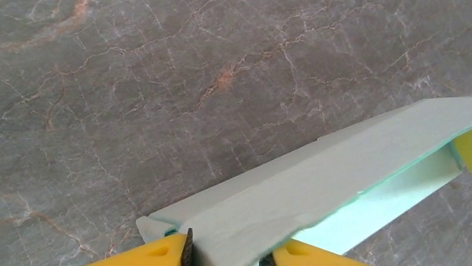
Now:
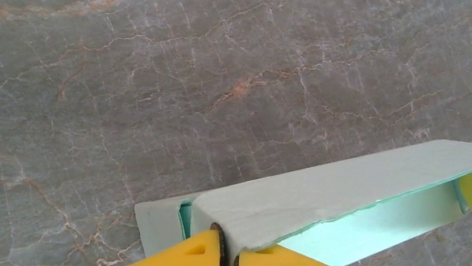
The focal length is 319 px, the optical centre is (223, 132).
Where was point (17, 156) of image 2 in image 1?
[20, 193]
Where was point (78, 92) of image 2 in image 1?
[65, 119]
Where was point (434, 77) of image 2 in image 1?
[427, 20]
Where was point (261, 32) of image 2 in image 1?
[235, 16]
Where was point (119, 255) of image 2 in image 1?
hidden
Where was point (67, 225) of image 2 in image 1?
[81, 247]
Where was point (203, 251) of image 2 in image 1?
on the gripper
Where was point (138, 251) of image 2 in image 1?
hidden
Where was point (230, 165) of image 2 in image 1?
[228, 157]
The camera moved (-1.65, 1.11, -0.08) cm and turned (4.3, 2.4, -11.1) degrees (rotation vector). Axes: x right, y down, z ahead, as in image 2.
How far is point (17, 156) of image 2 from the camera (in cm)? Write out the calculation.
Same point in image 1: (20, 193)
Lens distortion: small
Without the rotation = (20, 193) rotated by (-4.3, -2.4, 11.1) degrees = (-13, 177)
Shift in x = -13 − 17 = -30 px
Pixels from centre = -13 − 223 = -236 px
Depth = (focal length × move right − pixels from centre × move ahead) ÷ shift = (319 × (-1.65) − (-236) × (-0.08)) ÷ (-30) = (-526.35 − 18.88) ÷ (-30) = -545.23 ÷ (-30) = 18.2 cm
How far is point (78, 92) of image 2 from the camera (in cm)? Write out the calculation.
Same point in image 1: (65, 119)
Lens distortion: small
Without the rotation = (65, 119) rotated by (-4.3, -2.4, 11.1) degrees = (52, 111)
Shift in x = 52 − 78 = -26 px
Pixels from centre = 52 − 223 = -171 px
Depth = (focal length × move right − pixels from centre × move ahead) ÷ shift = (319 × (-1.65) − (-171) × (-0.08)) ÷ (-26) = (-526.35 − 13.68) ÷ (-26) = -540.03 ÷ (-26) = 20.8 cm
